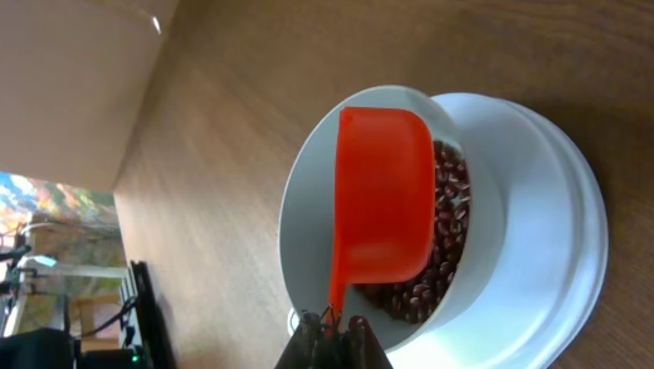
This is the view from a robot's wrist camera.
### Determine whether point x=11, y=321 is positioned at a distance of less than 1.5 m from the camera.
Nope

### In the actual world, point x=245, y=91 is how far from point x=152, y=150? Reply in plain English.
It comes to 0.347 m.

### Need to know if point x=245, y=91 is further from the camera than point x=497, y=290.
Yep

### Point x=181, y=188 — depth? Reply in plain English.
Roughly 0.611 m from the viewpoint.

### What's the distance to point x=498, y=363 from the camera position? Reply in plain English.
It's 0.172 m away.

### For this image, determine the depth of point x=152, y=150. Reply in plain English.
I'd say 0.768 m.

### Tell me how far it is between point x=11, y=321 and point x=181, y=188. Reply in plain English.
Straight line: 1.875 m.

